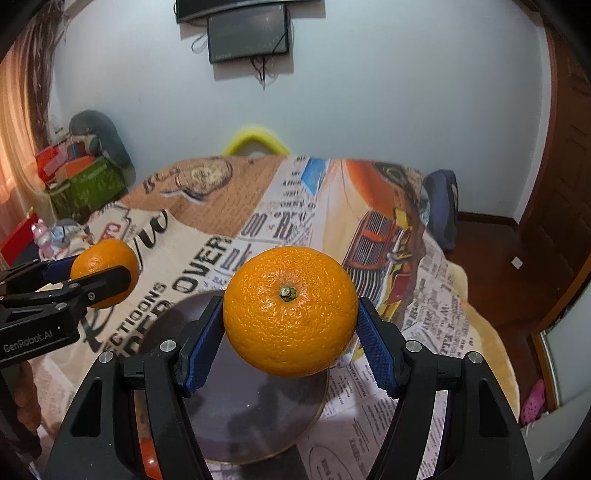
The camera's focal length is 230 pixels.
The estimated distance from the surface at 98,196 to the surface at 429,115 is 2013 mm.
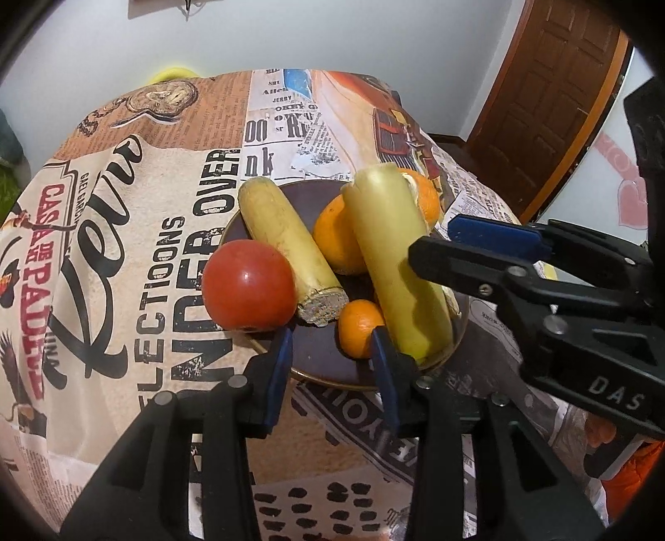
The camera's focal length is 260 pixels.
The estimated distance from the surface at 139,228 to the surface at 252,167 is 141 mm.
